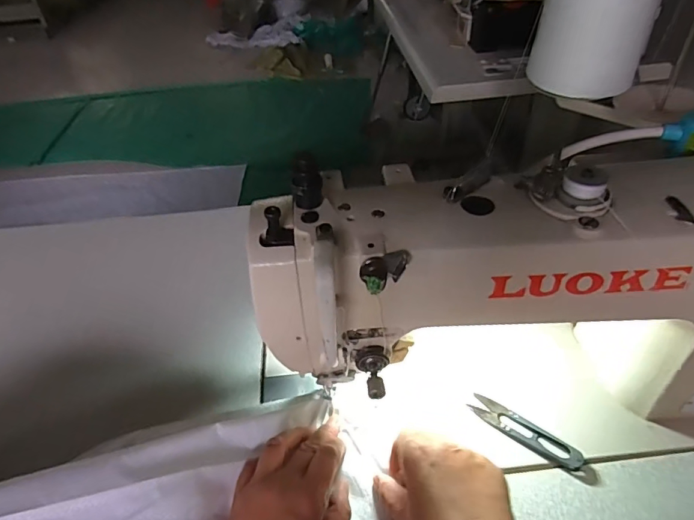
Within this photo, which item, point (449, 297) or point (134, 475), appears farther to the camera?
point (134, 475)

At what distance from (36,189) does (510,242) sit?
2.33 m

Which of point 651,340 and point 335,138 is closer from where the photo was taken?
point 651,340

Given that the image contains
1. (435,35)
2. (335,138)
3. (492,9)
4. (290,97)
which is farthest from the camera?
(290,97)

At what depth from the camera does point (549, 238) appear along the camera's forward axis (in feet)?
0.91

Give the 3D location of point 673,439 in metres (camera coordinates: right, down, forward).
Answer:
(0.282, 0.156, 0.398)

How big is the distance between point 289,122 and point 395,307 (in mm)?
2276

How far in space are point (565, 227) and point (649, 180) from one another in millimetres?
95

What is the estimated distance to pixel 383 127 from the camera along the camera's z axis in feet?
7.56

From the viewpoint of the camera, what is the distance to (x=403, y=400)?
44.3 cm

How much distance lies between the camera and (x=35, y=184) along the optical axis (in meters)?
2.05

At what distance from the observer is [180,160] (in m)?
2.46

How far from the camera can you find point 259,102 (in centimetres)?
267.9

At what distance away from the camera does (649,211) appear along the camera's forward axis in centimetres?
28.7

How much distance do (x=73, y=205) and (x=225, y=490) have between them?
7.227 ft

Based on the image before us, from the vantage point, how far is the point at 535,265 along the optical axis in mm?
283

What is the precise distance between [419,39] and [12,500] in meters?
1.27

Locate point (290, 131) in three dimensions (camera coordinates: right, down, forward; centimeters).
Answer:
(-28.7, -65.3, 236.0)

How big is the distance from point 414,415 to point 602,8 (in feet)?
1.98

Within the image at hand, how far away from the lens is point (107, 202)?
222.2cm

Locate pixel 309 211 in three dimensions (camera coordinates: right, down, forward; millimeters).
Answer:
(-24, -31, 297)

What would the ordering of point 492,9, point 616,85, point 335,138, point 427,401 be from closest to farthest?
point 427,401 → point 616,85 → point 492,9 → point 335,138
